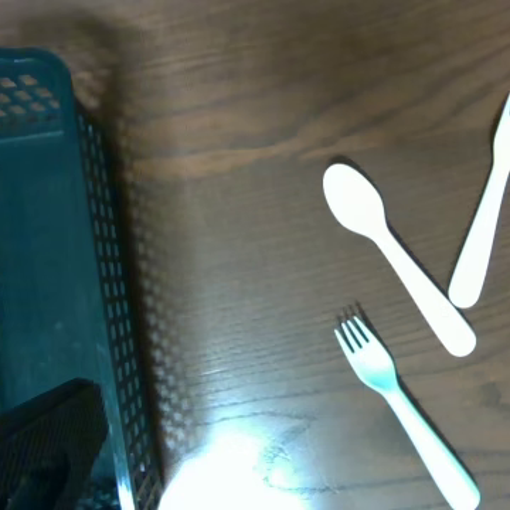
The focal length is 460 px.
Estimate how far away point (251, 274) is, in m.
0.319
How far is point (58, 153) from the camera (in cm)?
31.1
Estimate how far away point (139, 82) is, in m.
0.318
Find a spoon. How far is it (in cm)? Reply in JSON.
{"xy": [353, 197], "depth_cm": 31.5}
